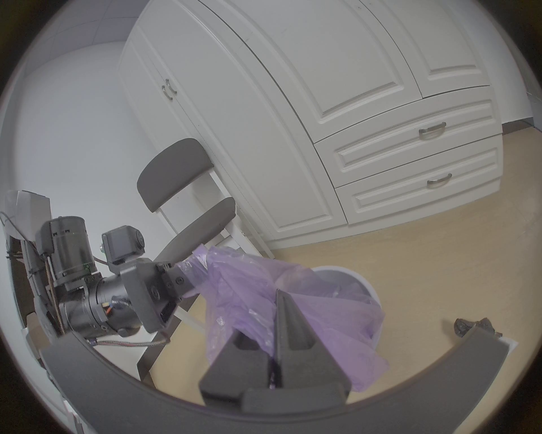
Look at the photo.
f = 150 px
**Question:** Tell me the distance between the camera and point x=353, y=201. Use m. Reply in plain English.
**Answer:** Point x=353, y=201 is at a depth of 0.522 metres.

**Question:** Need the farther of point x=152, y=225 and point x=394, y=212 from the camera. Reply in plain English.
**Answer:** Of point x=152, y=225 and point x=394, y=212, the one farther from the camera is point x=152, y=225.

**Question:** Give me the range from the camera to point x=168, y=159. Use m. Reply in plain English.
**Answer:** Point x=168, y=159 is at a depth of 0.559 metres.

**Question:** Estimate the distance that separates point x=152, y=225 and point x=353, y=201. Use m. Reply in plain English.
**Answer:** Going straight from point x=152, y=225 to point x=353, y=201 covers 1.166 metres.

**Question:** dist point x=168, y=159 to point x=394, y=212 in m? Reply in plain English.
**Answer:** In the real scene, point x=168, y=159 and point x=394, y=212 are separated by 0.997 metres, point to point.

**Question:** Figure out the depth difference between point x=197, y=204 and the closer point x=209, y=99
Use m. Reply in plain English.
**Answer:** The offset in depth of point x=197, y=204 relative to point x=209, y=99 is 0.426 metres.

